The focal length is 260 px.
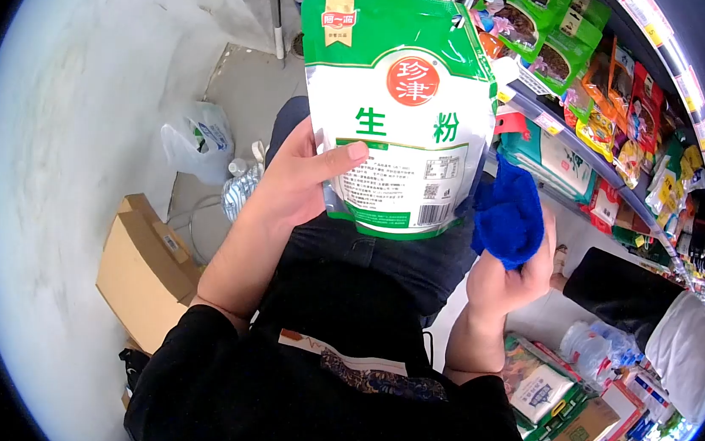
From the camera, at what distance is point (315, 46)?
0.148 metres

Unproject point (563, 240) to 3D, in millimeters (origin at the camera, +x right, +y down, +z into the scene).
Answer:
(1088, 127, 1025)

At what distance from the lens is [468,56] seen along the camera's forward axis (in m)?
0.142

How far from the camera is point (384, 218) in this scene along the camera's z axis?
0.760 ft

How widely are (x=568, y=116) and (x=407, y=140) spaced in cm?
50.0

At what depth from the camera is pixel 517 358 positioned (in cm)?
94.0

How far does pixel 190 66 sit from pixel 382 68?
985 millimetres

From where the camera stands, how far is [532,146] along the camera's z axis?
665 millimetres

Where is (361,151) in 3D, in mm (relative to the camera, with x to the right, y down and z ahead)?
(6, -50, 187)

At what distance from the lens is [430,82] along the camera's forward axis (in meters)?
0.147

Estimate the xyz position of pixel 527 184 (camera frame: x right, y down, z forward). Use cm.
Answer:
(11.7, -2.2, 14.6)

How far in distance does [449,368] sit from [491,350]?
0.107 meters

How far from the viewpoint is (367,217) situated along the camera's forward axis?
0.235 meters

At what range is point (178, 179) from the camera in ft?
3.258

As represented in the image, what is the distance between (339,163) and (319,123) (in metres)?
0.036

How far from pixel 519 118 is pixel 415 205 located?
0.628 meters

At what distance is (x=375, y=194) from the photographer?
21.4 centimetres
